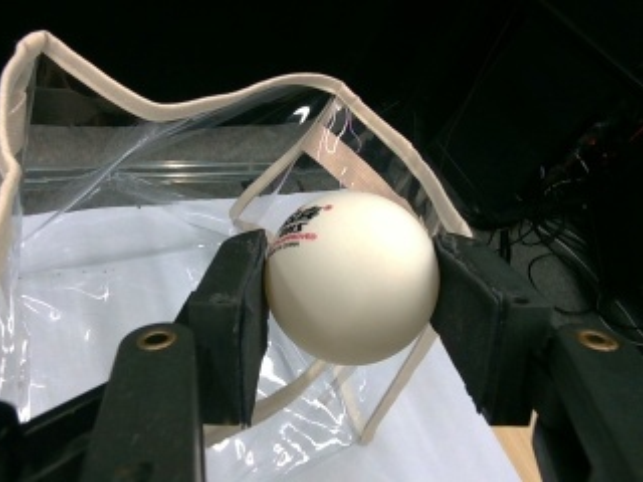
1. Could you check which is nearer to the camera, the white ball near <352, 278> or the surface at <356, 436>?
The white ball near <352, 278> is closer.
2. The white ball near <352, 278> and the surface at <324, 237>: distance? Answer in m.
It comes to 0.010 m.
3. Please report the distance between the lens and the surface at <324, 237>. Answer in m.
It's roughly 0.089 m from the lens.
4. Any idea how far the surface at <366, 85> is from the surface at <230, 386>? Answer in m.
Best guess: 1.290 m.
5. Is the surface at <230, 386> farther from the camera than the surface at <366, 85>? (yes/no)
No.
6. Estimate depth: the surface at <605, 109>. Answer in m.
The camera is 1.471 m from the surface at <605, 109>.
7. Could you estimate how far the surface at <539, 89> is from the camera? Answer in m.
About 1.324 m from the camera.
